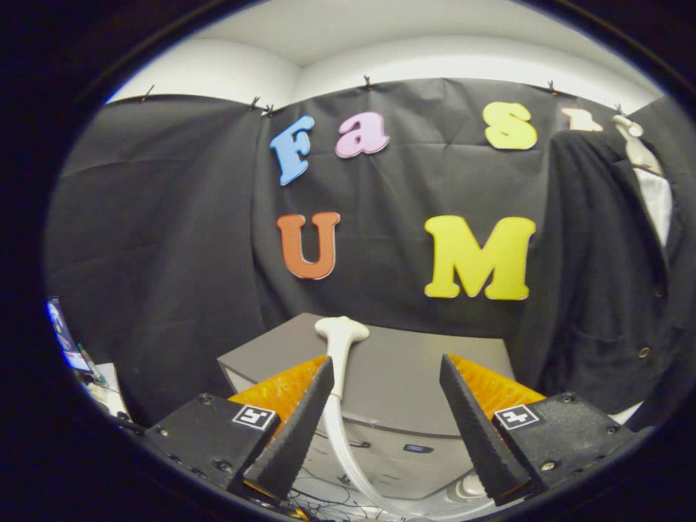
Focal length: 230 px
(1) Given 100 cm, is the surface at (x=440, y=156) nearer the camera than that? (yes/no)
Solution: yes
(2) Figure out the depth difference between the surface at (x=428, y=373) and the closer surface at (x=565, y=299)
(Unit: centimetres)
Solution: About 10.6 cm further away.
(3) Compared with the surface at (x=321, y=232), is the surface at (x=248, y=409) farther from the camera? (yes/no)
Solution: no
